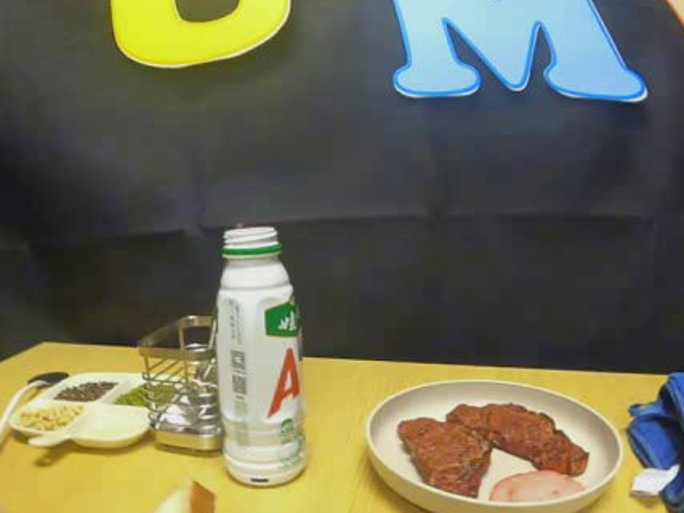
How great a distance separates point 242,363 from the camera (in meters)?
0.34

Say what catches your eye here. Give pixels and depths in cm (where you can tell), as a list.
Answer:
- white bottle [258, 361]: 33.6 cm
- small wire rack [181, 395]
- pink slice [535, 486]: 31.9 cm
- divided condiment dish [71, 401]: 48.0 cm
- beige dish [394, 449]

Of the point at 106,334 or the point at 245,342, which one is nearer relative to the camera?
the point at 245,342

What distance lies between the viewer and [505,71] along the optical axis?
0.62m

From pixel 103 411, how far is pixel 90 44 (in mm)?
660

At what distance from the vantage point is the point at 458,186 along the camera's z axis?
0.65 m

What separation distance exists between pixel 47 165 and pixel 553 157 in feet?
2.48

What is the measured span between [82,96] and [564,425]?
810 mm

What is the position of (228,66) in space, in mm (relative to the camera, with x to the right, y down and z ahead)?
(-135, -316, 683)

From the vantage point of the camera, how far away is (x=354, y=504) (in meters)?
0.32

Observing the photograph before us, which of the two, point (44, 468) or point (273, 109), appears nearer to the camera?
point (44, 468)

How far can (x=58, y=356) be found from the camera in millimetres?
704

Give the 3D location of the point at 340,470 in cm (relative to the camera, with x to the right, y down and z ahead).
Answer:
(0.6, 18.6, 37.0)

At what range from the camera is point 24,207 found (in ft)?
2.47

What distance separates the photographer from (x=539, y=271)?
64.6cm

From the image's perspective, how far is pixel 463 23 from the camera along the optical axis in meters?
0.62

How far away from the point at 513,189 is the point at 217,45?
0.46 m

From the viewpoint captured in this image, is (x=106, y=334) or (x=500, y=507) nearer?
(x=500, y=507)
